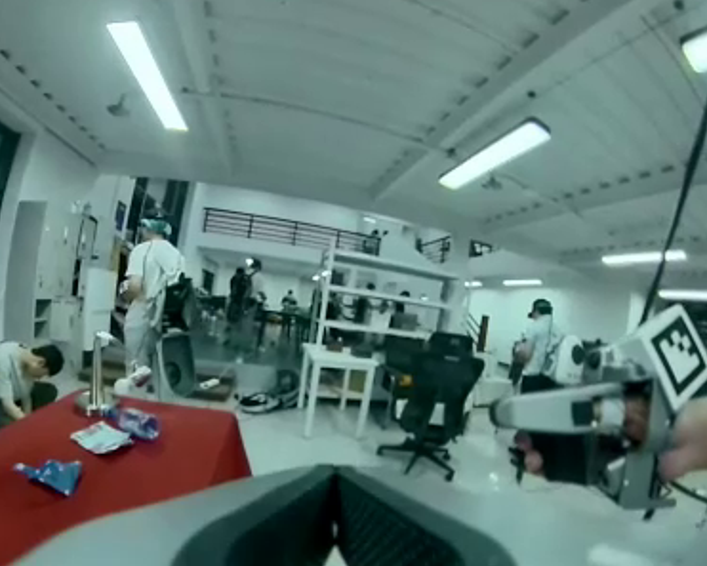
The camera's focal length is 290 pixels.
Do you have the red-clothed table in sight? True or false? true
Distance from the surface at [456, 159] to the surface at [368, 425]? (Unit: meters) 2.87 meters
